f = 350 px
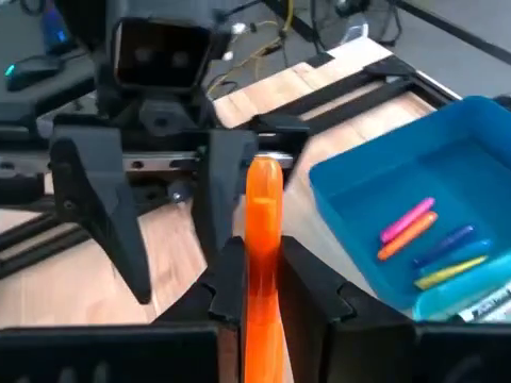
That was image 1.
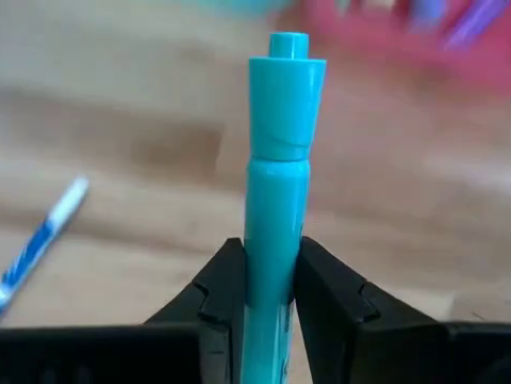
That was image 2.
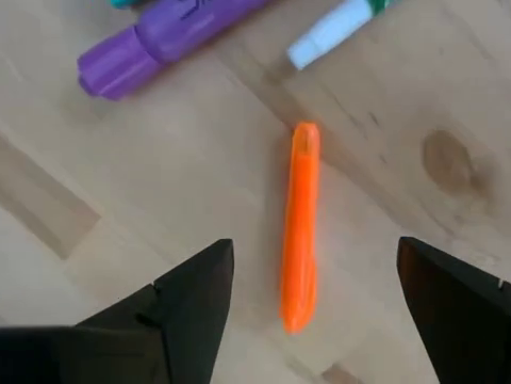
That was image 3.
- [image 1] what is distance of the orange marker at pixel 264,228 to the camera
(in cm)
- 9.5cm
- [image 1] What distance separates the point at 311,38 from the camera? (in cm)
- 209.3cm
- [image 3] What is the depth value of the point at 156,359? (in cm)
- 5.9cm
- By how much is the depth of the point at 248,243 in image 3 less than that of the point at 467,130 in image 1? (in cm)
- 34.2cm
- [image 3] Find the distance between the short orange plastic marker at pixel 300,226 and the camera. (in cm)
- 13.5cm
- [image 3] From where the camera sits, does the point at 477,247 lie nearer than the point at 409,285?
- no
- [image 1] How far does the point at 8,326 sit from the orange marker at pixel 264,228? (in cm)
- 50.3cm
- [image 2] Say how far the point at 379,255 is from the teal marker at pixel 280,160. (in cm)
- 19.4cm
